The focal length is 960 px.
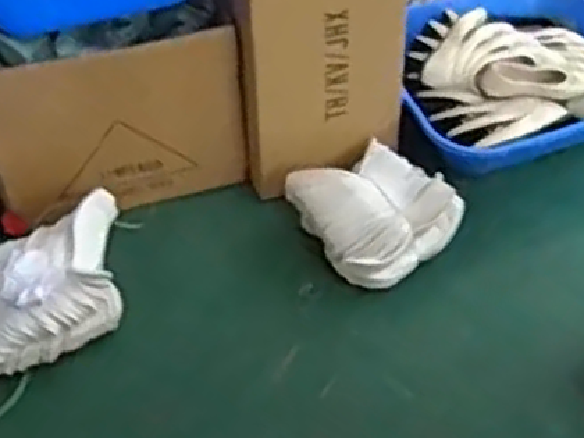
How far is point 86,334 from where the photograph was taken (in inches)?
71.30

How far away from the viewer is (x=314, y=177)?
6.391 feet

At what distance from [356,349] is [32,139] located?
29.88 inches

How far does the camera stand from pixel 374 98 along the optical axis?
78.04 inches

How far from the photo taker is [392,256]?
1.849 metres

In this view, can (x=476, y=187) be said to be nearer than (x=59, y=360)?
No

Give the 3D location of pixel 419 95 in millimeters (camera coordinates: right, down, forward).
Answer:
(287, -279, 2137)

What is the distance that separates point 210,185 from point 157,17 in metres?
0.381

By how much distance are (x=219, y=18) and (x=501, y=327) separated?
81.6 cm

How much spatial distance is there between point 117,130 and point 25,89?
193 millimetres

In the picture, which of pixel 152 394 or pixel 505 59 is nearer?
pixel 152 394

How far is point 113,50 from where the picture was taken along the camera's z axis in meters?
1.875

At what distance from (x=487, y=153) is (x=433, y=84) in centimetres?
19.8

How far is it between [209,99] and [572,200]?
824mm

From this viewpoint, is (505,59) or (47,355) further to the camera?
(505,59)

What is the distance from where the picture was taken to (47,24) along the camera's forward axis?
178.7 cm

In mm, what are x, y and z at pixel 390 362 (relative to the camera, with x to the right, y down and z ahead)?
(184, 268, 1786)

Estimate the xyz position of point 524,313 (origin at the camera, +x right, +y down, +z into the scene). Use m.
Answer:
(0.450, 0.183, 1.820)

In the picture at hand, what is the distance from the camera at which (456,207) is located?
6.263 feet

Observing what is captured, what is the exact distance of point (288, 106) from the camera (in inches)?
77.09

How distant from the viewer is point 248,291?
1.933 meters
